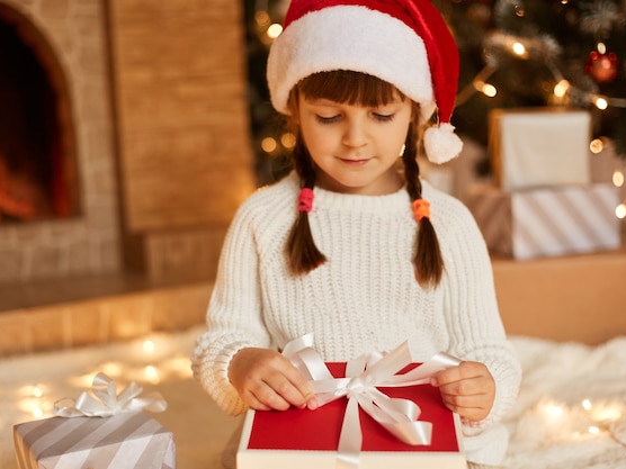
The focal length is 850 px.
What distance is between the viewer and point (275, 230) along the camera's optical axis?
51.8 inches

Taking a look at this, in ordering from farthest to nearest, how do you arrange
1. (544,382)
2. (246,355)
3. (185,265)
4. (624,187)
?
(624,187), (185,265), (544,382), (246,355)

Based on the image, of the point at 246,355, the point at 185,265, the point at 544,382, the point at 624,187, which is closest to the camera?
the point at 246,355

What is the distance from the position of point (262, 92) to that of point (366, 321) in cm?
195

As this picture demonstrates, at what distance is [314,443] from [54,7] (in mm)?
2019

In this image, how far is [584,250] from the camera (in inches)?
81.5

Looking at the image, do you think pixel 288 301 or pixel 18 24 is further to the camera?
pixel 18 24

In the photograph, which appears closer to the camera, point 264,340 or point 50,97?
point 264,340

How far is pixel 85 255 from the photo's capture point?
8.75ft

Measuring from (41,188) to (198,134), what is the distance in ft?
1.73

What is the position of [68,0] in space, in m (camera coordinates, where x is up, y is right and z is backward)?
(0.70, -0.74, -2.56)

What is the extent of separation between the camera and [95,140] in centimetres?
264

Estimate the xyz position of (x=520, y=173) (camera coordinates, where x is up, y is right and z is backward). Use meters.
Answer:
(0.15, 0.51, -2.08)

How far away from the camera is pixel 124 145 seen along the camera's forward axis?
2.61m

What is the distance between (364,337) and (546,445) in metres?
0.47

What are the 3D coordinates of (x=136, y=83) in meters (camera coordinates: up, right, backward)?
(0.46, -0.54, -2.61)

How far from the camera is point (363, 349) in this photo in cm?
124

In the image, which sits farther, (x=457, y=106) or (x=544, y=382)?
(x=457, y=106)

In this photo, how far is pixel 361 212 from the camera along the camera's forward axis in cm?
131

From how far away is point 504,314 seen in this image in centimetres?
201

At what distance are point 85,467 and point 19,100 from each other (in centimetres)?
188

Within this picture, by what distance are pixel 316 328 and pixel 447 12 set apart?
5.48 feet

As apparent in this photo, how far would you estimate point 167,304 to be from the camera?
7.56 feet
